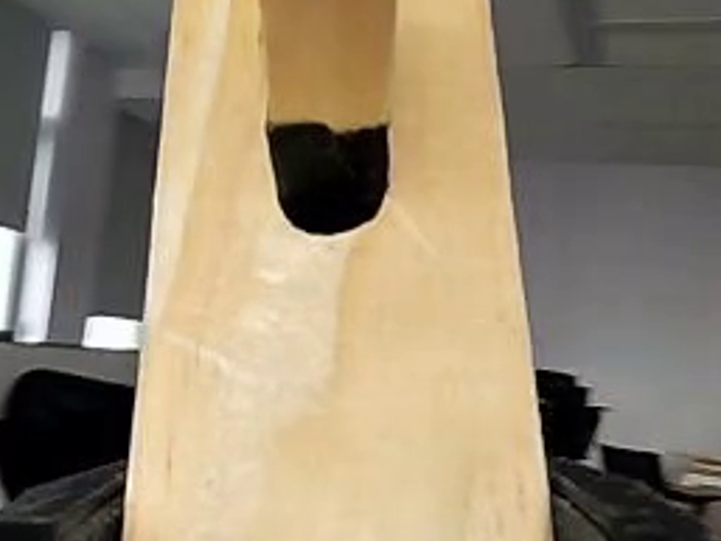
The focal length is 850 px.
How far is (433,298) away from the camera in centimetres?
8.6

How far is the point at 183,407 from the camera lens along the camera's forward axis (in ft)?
0.265

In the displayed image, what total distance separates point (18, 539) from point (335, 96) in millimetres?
47

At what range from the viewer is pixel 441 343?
84mm

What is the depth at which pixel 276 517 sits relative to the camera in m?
0.076

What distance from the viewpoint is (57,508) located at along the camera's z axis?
7.4 centimetres

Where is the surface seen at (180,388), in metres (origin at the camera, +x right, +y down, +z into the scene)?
(-0.018, 0.011, 0.082)

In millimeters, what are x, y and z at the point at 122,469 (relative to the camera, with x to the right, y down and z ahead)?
(-25, 21, 86)

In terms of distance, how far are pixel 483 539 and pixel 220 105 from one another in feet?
0.176

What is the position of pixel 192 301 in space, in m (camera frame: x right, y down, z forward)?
(-0.017, 0.003, 0.086)

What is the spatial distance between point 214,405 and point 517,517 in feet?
0.100

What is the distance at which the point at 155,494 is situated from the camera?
7.6 cm

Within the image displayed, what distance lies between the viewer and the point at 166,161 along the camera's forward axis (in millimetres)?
96

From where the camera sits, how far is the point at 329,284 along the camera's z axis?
0.086 meters

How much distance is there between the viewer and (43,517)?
0.071 metres
